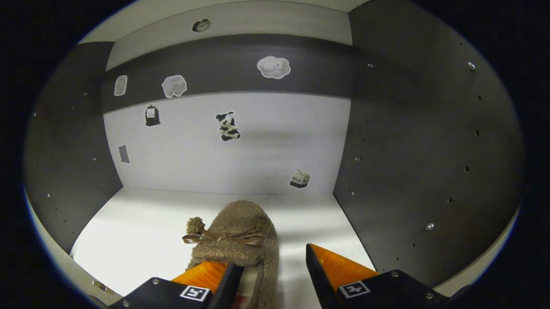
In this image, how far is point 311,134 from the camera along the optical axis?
0.284m

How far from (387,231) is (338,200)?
0.159 m

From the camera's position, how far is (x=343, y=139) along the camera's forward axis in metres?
0.290

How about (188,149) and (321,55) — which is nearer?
(321,55)

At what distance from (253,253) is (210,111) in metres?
0.238

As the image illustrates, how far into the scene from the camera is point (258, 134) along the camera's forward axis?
0.914ft

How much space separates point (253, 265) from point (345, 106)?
0.284 m

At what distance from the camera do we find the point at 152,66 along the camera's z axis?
0.199m

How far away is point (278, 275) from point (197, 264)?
110mm

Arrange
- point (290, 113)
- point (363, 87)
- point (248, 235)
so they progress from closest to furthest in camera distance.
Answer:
point (248, 235)
point (363, 87)
point (290, 113)

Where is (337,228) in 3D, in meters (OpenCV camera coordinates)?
(0.104, 0.134, 0.237)

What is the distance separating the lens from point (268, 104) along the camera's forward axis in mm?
257

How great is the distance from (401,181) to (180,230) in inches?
12.28

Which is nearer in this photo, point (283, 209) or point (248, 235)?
point (248, 235)

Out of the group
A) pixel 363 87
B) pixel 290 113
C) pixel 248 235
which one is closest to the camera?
pixel 248 235

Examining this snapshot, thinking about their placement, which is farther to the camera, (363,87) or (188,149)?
(188,149)

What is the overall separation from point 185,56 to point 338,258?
1.154ft

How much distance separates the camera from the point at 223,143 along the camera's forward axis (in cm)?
28.0

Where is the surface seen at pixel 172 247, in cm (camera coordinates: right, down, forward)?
(-14.8, 14.8, 17.3)

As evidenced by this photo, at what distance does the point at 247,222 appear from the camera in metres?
0.146

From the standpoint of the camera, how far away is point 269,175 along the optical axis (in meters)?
0.314

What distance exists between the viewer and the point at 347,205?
267 millimetres

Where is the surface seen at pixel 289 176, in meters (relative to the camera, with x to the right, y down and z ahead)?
(0.027, 0.047, 0.317)
